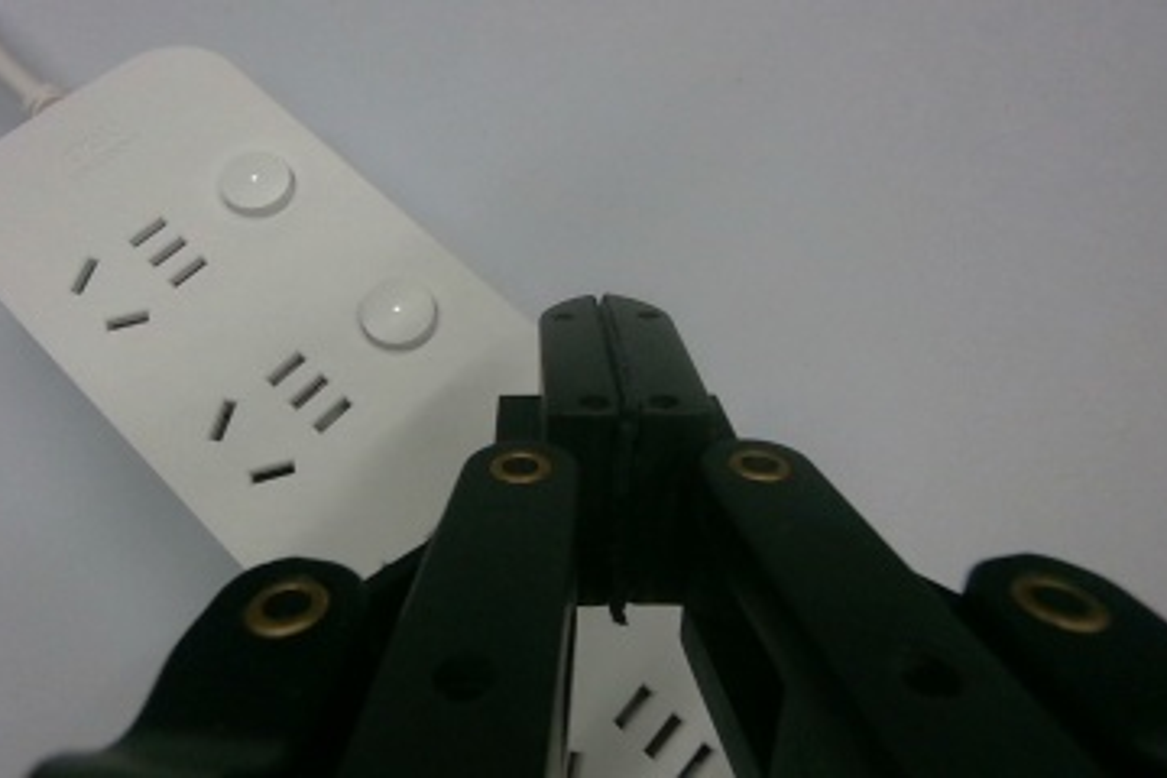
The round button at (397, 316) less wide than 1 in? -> Yes.
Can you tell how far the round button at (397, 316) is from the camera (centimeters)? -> 13.5 cm.
